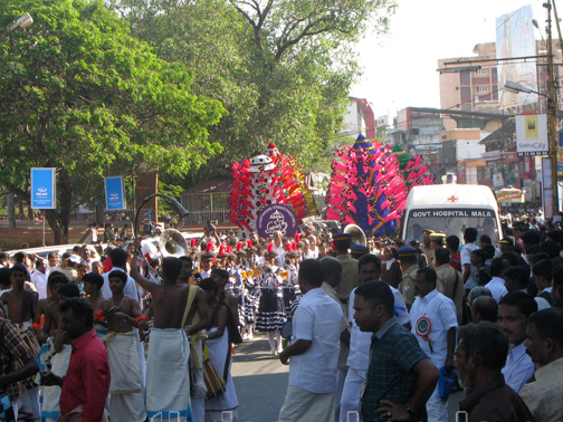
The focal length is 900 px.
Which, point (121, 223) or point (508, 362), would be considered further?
point (121, 223)

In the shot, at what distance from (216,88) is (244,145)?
128 inches

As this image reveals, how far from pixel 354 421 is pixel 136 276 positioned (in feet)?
8.85

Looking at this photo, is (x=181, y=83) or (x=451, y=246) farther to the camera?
(x=181, y=83)

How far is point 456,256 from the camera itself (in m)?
12.5

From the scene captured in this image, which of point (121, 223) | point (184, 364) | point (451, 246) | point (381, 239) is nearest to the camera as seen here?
point (184, 364)

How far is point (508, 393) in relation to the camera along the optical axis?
3682 millimetres

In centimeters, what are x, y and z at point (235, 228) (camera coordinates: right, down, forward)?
(-196, 73, 3777)

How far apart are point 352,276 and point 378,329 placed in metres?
4.96

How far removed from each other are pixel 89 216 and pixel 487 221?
4949 cm

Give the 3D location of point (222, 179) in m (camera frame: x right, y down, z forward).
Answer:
(-3.14, -1.70, 47.94)

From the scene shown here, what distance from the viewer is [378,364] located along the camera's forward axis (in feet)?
15.6

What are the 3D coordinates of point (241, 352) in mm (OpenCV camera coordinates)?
(-686, 2442, 15396)

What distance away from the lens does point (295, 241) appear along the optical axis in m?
18.9

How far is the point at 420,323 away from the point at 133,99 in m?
29.8

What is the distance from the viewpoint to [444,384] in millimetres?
7950

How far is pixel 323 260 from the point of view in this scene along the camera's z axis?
24.5 ft

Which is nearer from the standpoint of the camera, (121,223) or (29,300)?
(29,300)

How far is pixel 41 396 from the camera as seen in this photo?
8860mm

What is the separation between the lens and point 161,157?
3656cm

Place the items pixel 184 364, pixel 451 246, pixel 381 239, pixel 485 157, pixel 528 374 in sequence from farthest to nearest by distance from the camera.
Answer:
pixel 485 157 → pixel 381 239 → pixel 451 246 → pixel 184 364 → pixel 528 374

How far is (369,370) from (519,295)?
1.05m

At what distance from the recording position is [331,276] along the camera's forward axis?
752 centimetres
